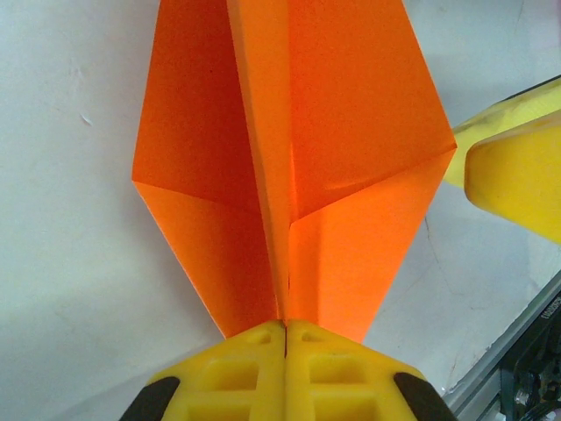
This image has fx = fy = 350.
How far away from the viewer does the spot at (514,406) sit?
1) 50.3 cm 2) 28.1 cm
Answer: 2)
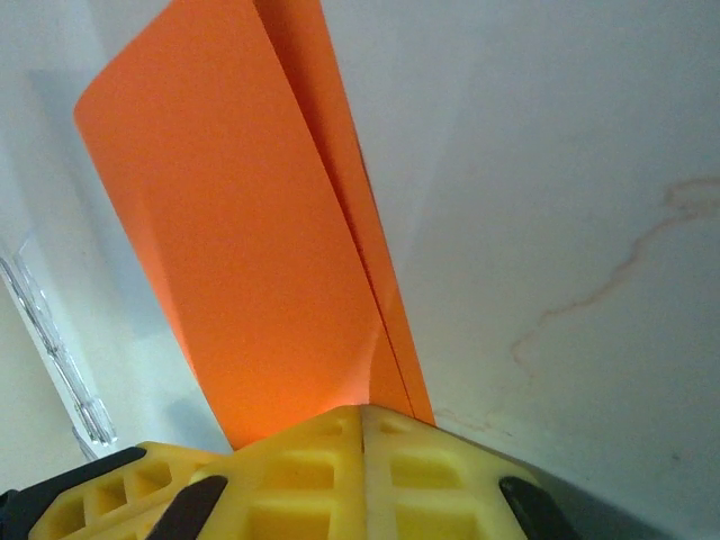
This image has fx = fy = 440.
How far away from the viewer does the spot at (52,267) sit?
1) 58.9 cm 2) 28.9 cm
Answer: 2)
